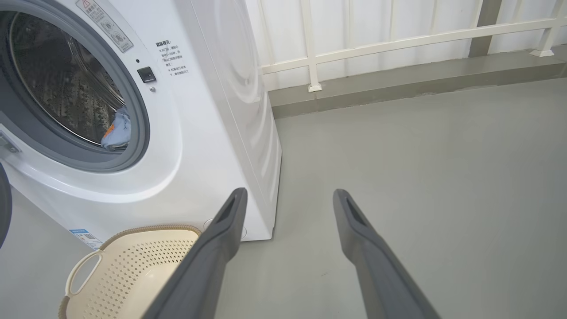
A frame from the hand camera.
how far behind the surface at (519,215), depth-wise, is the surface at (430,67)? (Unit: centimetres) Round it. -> 58cm
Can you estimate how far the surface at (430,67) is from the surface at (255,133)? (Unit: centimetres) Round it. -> 102cm
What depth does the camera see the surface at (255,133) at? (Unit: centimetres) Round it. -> 52cm
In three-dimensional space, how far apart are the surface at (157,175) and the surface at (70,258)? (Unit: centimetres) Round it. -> 55cm
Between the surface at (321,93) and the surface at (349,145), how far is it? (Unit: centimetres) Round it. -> 40cm
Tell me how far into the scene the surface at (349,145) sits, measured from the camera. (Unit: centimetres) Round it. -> 80cm
